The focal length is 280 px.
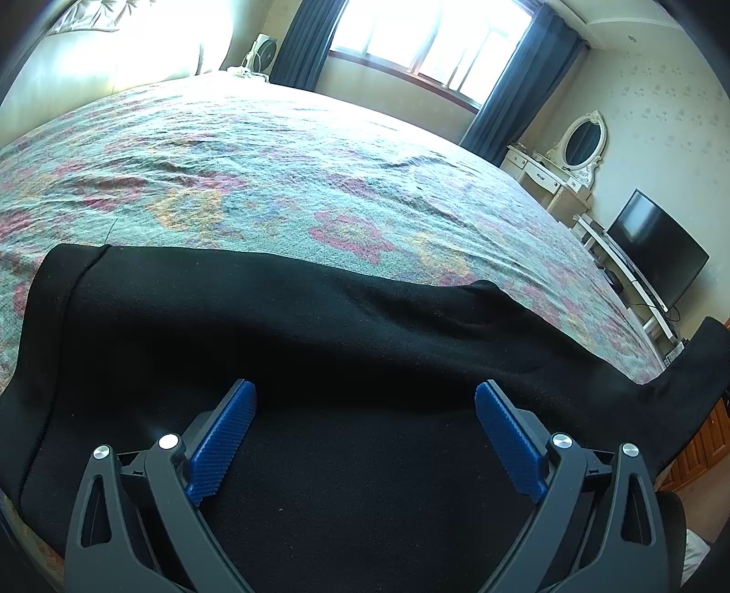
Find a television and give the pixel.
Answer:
(657, 246)

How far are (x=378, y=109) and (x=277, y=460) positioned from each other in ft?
10.287

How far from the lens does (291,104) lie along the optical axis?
0.654m

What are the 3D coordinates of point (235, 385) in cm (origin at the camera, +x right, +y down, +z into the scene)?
(-5.2, 3.1, 10.0)

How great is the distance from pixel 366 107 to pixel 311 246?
2.967 meters

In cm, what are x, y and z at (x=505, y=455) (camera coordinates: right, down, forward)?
(4.9, 5.2, 7.9)

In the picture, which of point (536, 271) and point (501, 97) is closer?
point (536, 271)

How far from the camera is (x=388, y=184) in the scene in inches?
14.98

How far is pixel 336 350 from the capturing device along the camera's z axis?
13.9cm

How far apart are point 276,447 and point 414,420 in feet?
0.243

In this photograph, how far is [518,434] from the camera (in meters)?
0.073

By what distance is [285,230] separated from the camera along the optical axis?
8.55 inches

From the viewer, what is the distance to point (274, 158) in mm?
321

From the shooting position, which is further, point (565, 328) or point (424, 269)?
point (565, 328)

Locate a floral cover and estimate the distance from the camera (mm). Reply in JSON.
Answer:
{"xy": [273, 173], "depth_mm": 289}

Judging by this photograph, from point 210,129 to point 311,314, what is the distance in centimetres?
43.1

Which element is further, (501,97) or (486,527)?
(501,97)

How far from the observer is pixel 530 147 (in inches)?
96.78

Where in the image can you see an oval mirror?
(580, 151)

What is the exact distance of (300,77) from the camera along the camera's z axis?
1.956 meters
